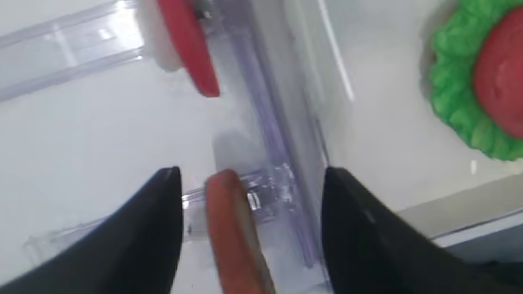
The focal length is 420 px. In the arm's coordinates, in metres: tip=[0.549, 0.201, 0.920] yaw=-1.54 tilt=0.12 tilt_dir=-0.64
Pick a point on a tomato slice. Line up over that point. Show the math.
Tomato slice: pixel (499, 64)
Spot straight below the gripper: (231, 70)
Gap right in the picture ~ 0.145 m
Gap up in the picture ~ 0.007 m
Picture right, in the arm's axes = (cos(yaw), sin(yaw)) = (cos(-1.54), sin(-1.54)) = (0.031, -1.000)
Picture up, in the arm's axes = (-sin(yaw), cos(yaw)) = (1.000, 0.031)
Move = gap right * picture right + gap up * picture up = 0.145 * (0.031, -1.000) + 0.007 * (1.000, 0.031) = (0.011, -0.145) m
New position = tip + move = (0.549, 0.201) + (0.011, -0.145) = (0.560, 0.056) m
Distance to move = sqrt(0.011**2 + (-0.145)**2) = 0.145 m
Lined up to begin with (within 0.02 m)? 0.145 >= 0.02, so no
